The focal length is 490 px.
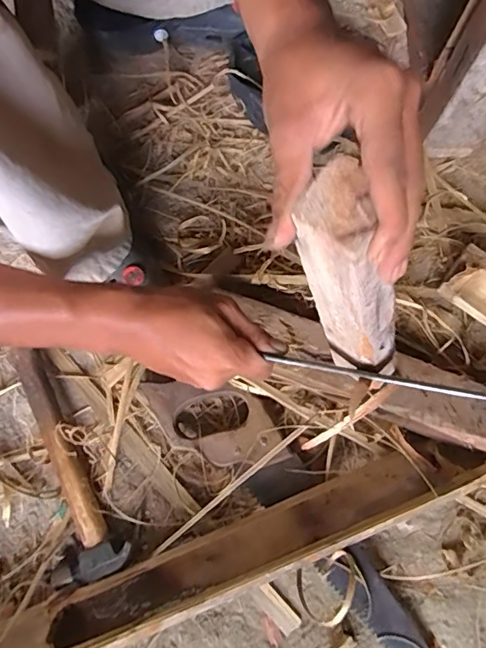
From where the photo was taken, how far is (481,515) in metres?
0.453

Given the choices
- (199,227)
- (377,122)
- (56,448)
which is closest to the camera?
(377,122)

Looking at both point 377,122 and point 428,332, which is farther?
point 428,332

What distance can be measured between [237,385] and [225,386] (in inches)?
0.72

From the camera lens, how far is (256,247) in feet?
1.682

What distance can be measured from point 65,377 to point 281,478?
24.5cm

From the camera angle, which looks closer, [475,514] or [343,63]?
[343,63]

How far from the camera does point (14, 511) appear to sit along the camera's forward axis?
1.686 ft

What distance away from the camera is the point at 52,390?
0.520m

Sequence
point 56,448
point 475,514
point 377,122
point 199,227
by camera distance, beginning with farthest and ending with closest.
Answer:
point 199,227 → point 56,448 → point 475,514 → point 377,122

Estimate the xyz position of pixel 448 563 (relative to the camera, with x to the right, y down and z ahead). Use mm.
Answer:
(187, 215, 448)

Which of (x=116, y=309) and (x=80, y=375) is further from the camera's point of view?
(x=80, y=375)

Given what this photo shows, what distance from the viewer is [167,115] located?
21.81 inches

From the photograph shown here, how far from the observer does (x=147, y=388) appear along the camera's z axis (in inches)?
19.85

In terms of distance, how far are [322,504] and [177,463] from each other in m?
0.148

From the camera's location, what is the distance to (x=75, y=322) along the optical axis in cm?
35.5

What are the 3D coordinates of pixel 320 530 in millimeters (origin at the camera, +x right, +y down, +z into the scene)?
(72, 185, 455)

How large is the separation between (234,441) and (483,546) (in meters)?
0.244

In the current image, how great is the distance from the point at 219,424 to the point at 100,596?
0.181 meters

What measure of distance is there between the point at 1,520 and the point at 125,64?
52.2 cm

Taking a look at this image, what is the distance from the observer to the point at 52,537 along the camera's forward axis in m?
0.501

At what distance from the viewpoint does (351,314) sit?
0.986 ft

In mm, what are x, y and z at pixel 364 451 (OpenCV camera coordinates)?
(124, 127, 498)
